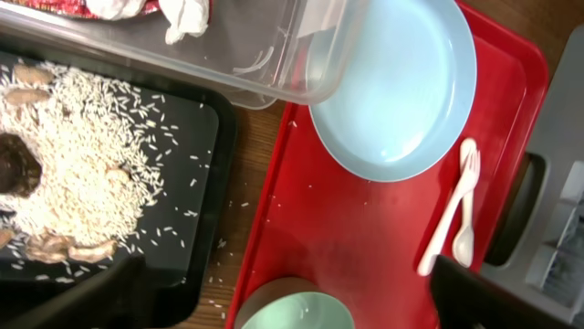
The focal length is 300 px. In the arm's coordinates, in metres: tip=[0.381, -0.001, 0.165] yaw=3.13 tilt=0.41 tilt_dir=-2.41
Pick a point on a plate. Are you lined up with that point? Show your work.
Plate: pixel (390, 122)
Spot straight below the gripper: (231, 168)
Error right in the picture ~ 0.157 m
Error up in the picture ~ 0.041 m
Picture right, in the arm's axes = (cos(yaw), sin(yaw)) = (cos(3.13), sin(3.13)) = (-1.000, 0.012)
Picture up, in the arm's axes = (-sin(yaw), cos(yaw)) = (-0.012, -1.000)
Move = error right * picture right + error up * picture up = 0.157 * (-1.000, 0.012) + 0.041 * (-0.012, -1.000) = (-0.157, -0.039) m
New position = tip + move = (0.381, -0.001) + (-0.157, -0.039) = (0.224, -0.040) m
Length of the move = sqrt((-0.157)**2 + (-0.039)**2) = 0.162 m
Lined up (within 0.02 m)? 0.162 >= 0.02, so no
